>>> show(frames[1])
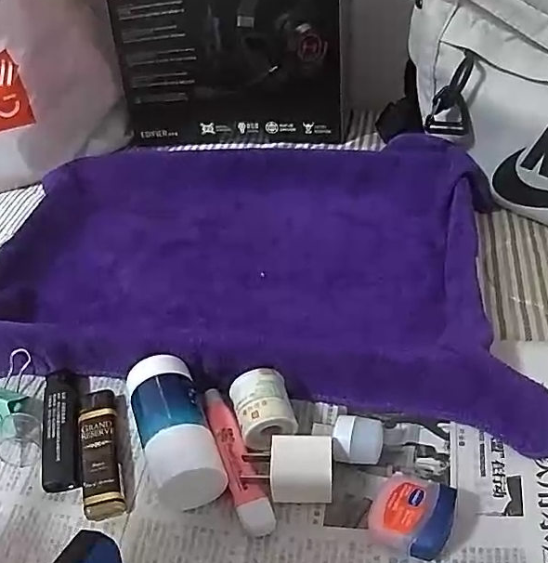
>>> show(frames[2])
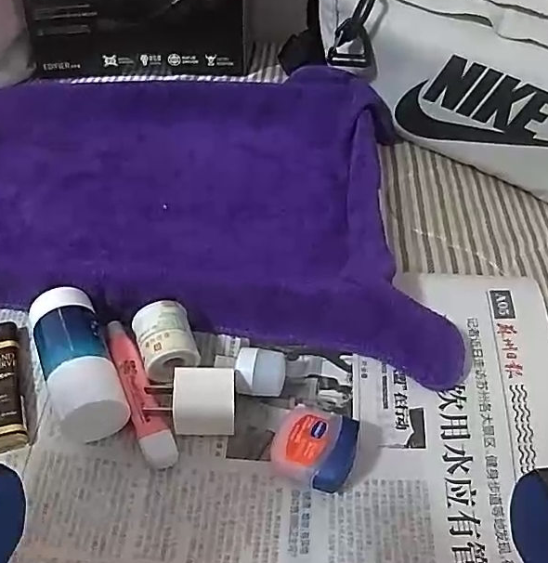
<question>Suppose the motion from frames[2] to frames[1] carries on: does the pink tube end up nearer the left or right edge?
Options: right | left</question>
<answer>right</answer>
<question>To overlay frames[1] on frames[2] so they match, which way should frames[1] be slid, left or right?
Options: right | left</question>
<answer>left</answer>
